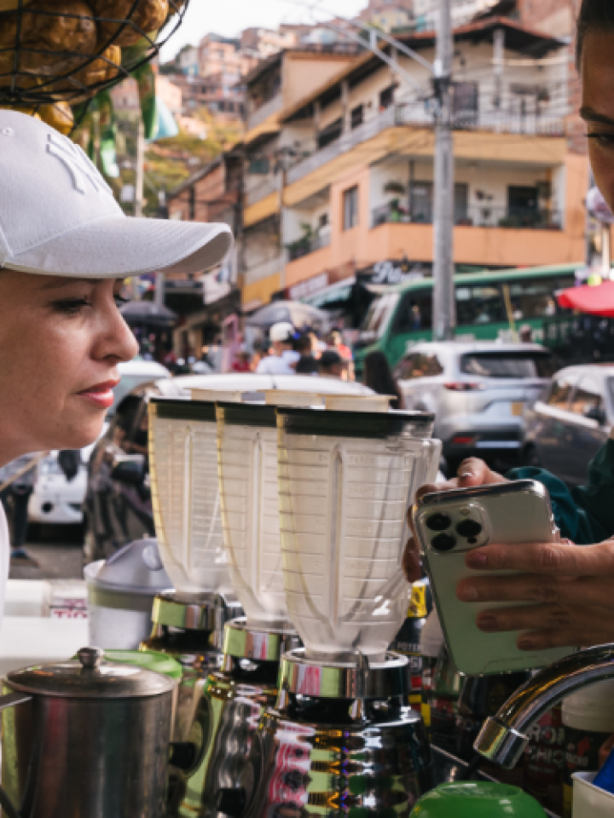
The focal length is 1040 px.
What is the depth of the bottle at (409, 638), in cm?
170.0
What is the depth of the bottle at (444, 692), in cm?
156.1
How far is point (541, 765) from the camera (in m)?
1.325
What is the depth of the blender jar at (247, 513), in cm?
154.8
